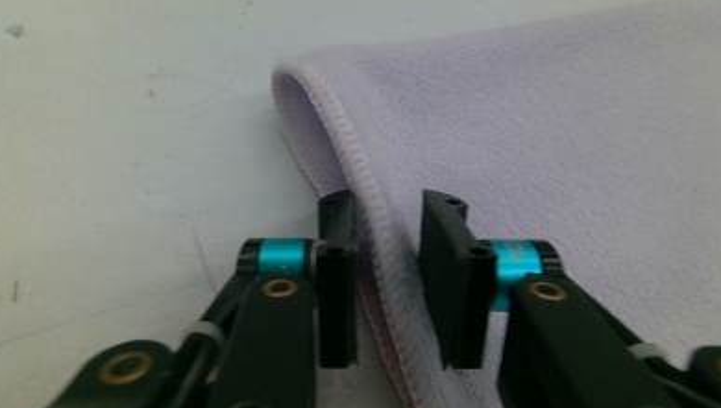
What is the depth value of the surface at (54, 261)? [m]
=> 0.099
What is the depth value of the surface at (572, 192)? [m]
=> 0.124
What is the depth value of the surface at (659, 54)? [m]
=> 0.182
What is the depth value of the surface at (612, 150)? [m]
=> 0.142
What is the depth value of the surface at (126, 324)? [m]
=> 0.094
